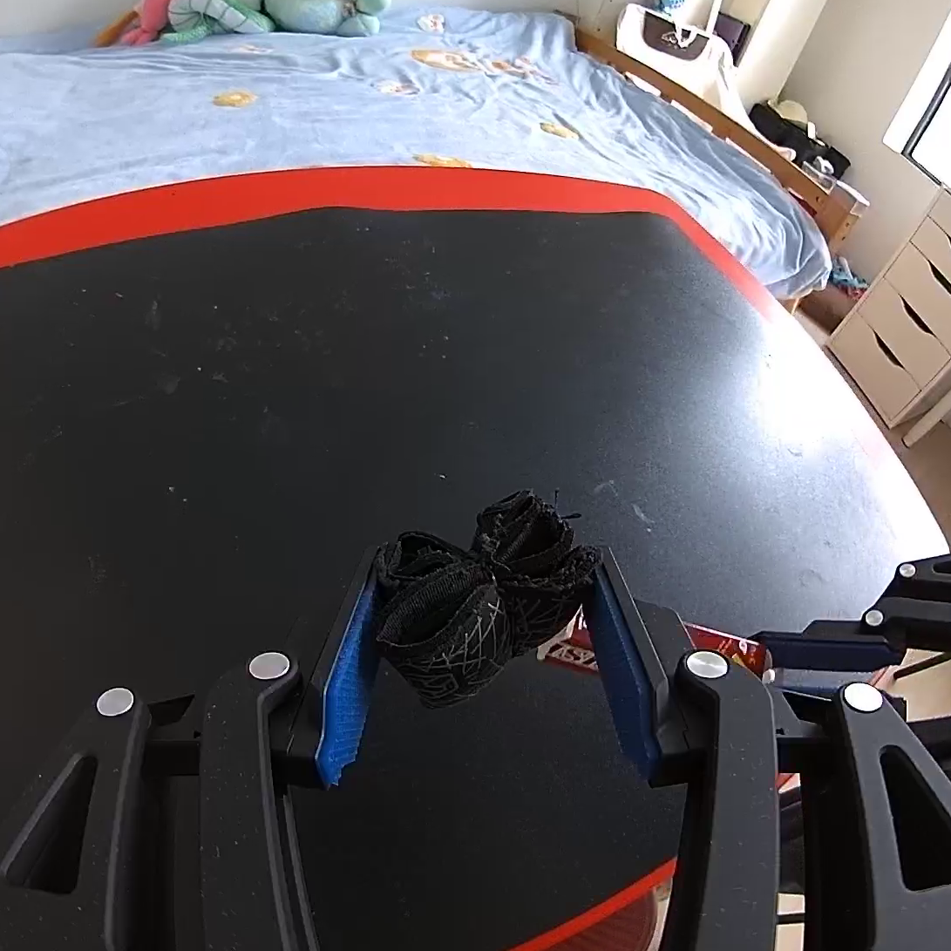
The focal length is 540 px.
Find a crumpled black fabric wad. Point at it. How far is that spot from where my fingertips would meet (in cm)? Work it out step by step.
Where the fingertips would meet: at (487, 571), depth ~ 13.1 cm
Crumpled black fabric wad: at (474, 610), depth ~ 9.8 cm
Ahead = object depth - fingertip depth = 9.8 - 13.1 = -3.3 cm
Right of the fingertips ~ -0.2 cm
Down from the fingertips ~ -0.1 cm
Distance = sqrt(ahead**2 + right**2 + down**2) = sqrt((-3.3)**2 + (-0.2)**2 + (-0.1)**2) = 3.3 cm
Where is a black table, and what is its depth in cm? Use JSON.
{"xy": [221, 410], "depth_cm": 24.4}
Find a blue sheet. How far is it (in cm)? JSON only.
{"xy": [221, 105], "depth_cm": 60.1}
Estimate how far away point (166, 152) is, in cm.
49.4
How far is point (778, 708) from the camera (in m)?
0.07
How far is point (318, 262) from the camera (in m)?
0.33
